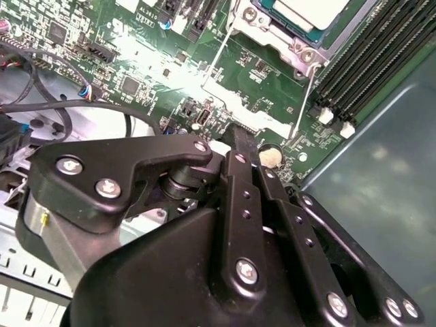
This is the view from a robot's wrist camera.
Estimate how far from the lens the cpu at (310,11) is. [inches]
Looks like 6 in.
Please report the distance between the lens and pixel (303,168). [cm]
I'd estimate 23 cm.
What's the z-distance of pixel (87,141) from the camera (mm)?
I'd estimate 84 mm.
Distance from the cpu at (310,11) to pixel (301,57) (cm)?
approx 3 cm
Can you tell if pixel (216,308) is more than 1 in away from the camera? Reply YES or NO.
YES.
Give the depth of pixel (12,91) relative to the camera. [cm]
Pixel (12,91) sits about 22 cm away.
